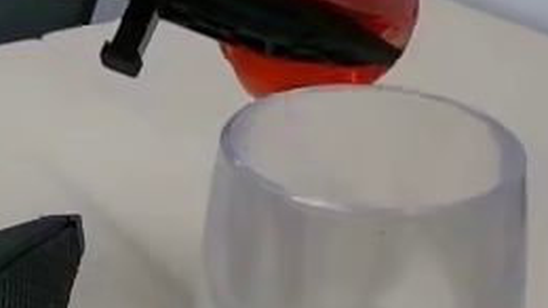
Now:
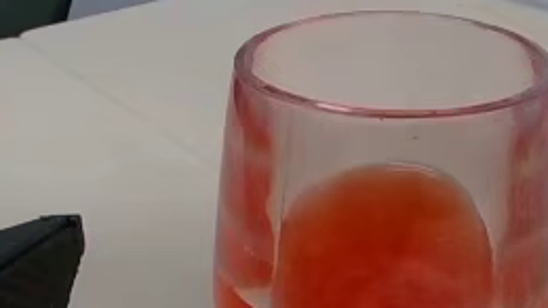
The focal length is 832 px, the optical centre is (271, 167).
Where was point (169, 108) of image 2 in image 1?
[182, 122]
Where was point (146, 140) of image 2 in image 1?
[157, 153]
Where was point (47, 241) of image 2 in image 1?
on the gripper
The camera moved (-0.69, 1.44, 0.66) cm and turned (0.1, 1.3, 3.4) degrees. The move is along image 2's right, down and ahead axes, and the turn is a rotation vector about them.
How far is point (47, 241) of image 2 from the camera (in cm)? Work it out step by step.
Same point in image 1: it moves with the camera, so can't triangulate
Depth by eye ≈ 9.1 cm
